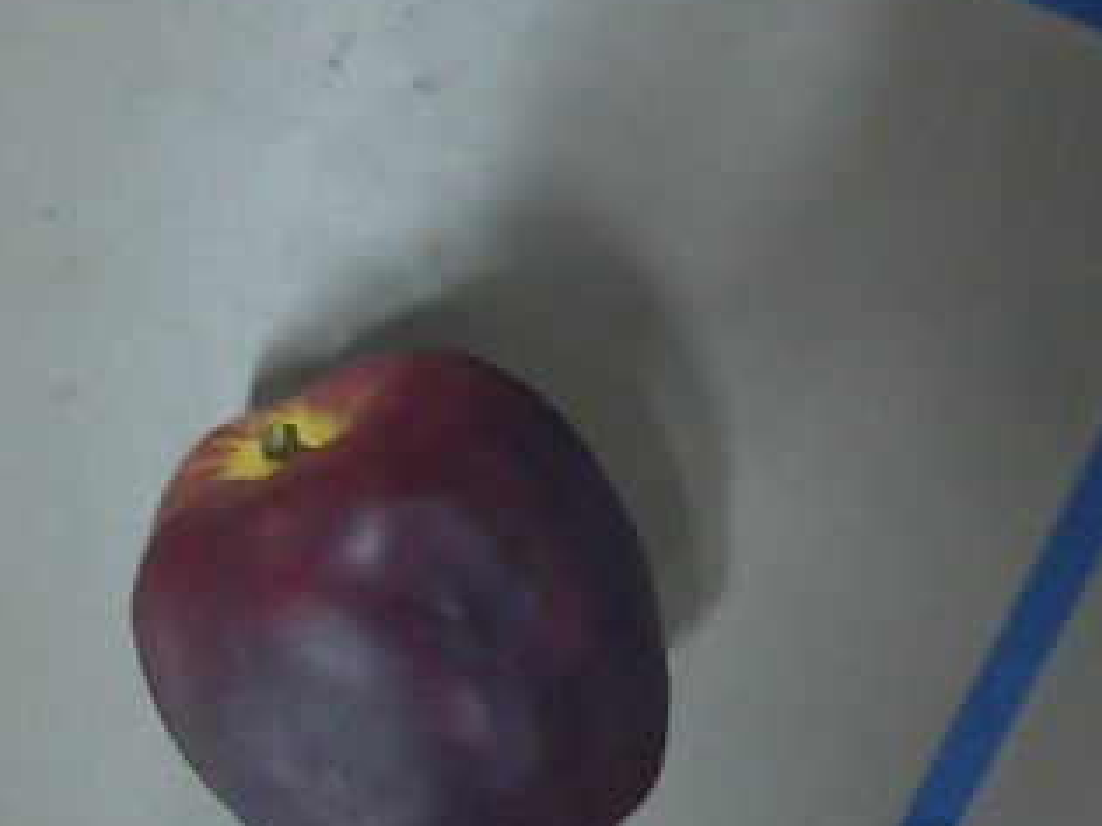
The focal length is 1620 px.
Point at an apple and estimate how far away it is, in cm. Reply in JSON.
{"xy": [393, 593], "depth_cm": 22.6}
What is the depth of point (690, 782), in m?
0.30
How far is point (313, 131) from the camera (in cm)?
26.7
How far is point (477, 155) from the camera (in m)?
0.27
